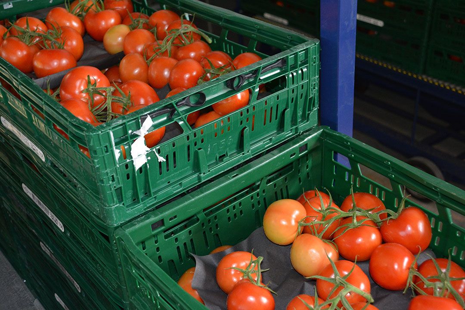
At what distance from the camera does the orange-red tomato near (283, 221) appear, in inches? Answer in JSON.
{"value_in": 45.8}
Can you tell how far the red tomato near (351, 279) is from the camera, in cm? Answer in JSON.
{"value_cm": 106.5}
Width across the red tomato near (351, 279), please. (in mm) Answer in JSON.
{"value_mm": 73}
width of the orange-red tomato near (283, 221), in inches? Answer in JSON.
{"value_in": 2.8}
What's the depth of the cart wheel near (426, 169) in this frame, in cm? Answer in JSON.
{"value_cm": 193.5}
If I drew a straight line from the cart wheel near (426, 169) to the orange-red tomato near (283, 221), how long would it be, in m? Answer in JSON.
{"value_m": 0.876}
